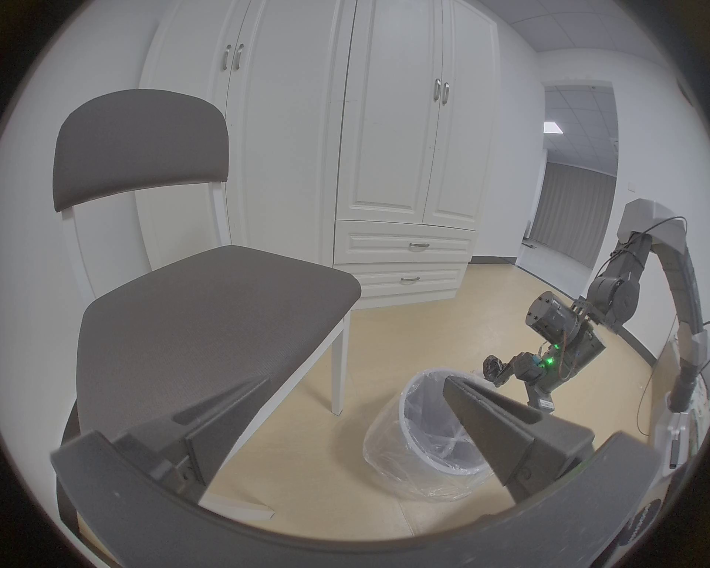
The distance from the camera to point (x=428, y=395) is 37 cm.
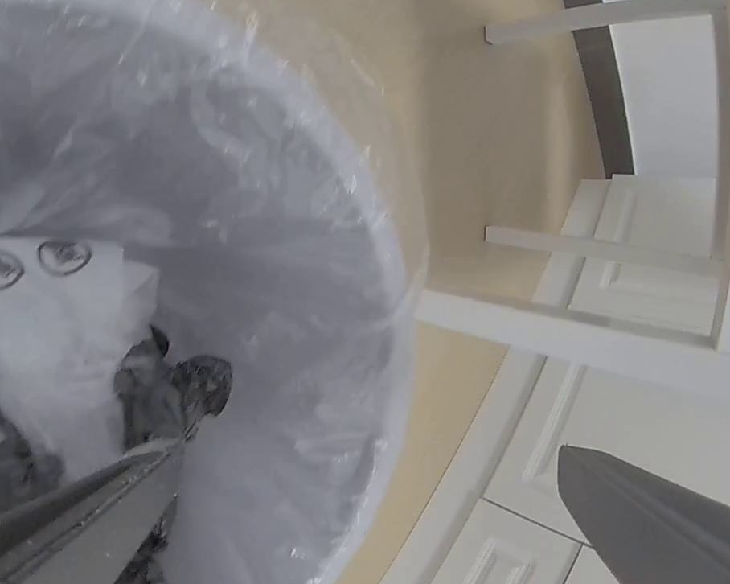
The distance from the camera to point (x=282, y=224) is 13 cm.
